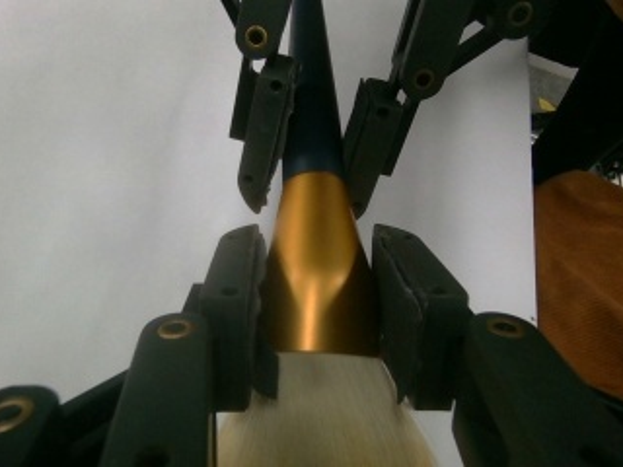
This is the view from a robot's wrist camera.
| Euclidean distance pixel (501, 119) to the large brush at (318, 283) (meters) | 0.24 |
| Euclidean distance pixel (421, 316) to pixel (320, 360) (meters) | 0.02 |
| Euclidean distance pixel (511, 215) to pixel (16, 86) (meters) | 0.26 |
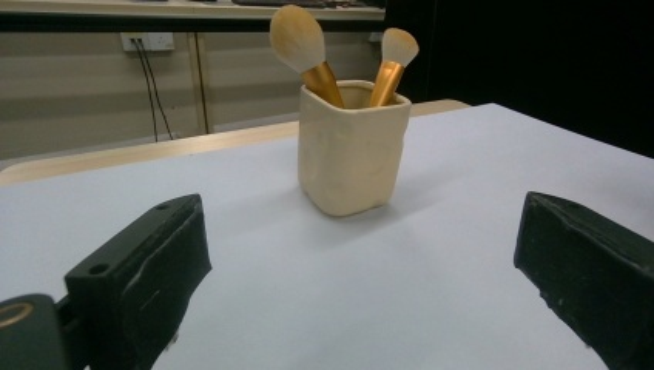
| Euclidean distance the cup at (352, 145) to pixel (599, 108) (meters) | 0.97 |
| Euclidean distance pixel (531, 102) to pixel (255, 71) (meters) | 1.11 |
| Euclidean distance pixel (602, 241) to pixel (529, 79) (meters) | 1.22 |
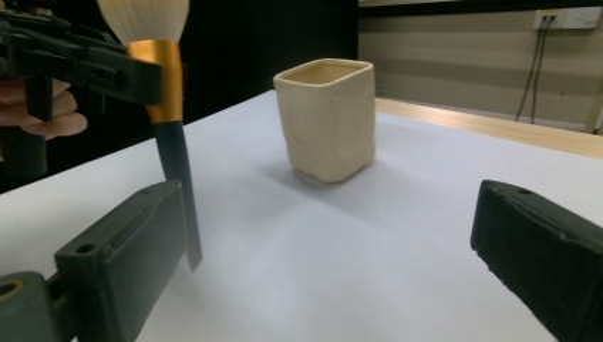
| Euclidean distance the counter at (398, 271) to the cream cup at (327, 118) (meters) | 0.14 |
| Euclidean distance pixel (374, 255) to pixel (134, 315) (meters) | 0.20 |
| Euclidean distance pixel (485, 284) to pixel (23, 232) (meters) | 0.45 |
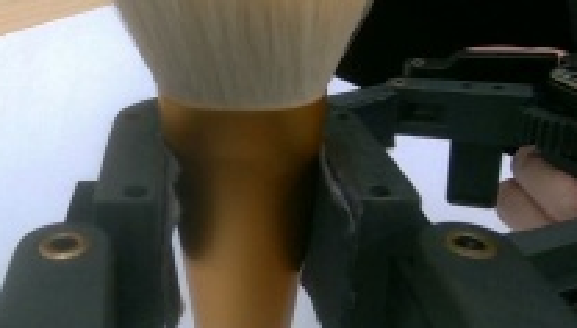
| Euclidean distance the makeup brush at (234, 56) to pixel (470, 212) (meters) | 0.37 |
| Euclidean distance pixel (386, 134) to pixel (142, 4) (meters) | 0.16 |
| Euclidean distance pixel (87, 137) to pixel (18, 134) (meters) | 0.04 |
